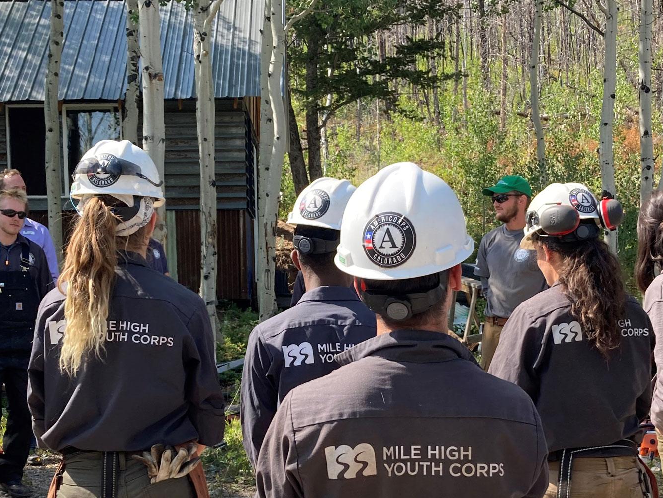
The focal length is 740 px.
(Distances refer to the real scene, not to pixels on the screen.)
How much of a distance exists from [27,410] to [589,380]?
433 centimetres

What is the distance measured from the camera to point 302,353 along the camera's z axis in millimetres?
2825

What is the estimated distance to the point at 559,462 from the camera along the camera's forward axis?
10.0 ft

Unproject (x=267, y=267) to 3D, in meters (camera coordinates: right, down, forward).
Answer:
(-0.98, 0.29, 11.35)

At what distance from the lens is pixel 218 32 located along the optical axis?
15705mm

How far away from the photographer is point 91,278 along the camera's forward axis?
9.16 feet

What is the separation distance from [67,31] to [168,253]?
547 cm

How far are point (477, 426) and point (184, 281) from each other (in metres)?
13.4

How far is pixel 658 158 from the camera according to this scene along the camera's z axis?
81.5 feet

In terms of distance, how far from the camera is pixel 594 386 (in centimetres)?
301

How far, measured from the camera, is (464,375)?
5.94ft

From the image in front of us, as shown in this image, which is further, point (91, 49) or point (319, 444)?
point (91, 49)

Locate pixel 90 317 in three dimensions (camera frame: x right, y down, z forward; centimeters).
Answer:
(-90, 26, 275)

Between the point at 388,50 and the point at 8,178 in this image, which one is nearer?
the point at 8,178

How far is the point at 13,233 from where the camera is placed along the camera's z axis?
576 cm

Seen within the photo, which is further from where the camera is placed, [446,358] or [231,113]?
[231,113]

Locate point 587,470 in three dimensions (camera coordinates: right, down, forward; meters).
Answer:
(1.04, 0.90, 3.02)

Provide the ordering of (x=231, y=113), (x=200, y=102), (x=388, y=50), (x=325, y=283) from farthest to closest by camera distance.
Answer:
(x=388, y=50)
(x=231, y=113)
(x=200, y=102)
(x=325, y=283)

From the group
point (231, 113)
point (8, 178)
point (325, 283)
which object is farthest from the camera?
point (231, 113)

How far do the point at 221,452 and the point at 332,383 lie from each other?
17.1 feet

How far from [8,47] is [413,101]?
30.3 m

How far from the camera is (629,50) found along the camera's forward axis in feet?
102

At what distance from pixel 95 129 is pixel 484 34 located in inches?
927
